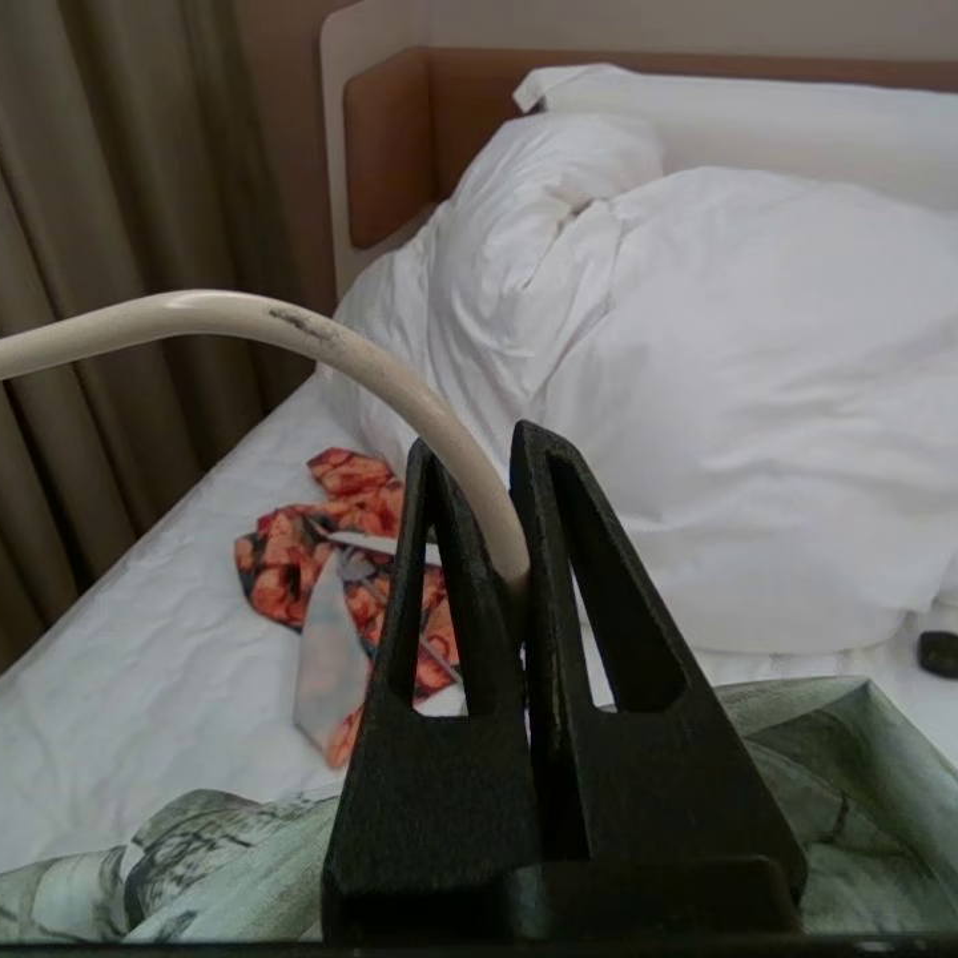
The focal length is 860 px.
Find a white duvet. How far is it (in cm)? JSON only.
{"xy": [862, 387], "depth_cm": 87.8}
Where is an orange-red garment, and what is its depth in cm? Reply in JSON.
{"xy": [284, 554], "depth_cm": 107.8}
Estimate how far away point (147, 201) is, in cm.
175.3
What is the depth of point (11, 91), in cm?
140.6
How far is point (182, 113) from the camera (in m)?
1.767
